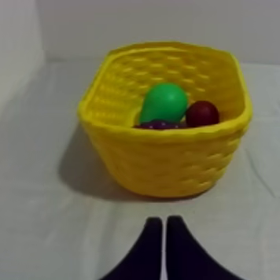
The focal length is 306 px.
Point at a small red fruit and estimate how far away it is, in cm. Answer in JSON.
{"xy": [202, 114], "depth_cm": 39.9}
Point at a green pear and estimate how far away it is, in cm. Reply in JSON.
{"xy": [165, 102], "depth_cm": 41.9}
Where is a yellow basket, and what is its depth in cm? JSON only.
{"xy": [165, 161], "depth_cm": 29.6}
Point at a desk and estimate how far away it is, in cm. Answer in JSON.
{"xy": [10, 229], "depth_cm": 31.7}
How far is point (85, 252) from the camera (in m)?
0.294
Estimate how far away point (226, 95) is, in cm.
41.1
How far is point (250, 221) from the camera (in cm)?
31.8
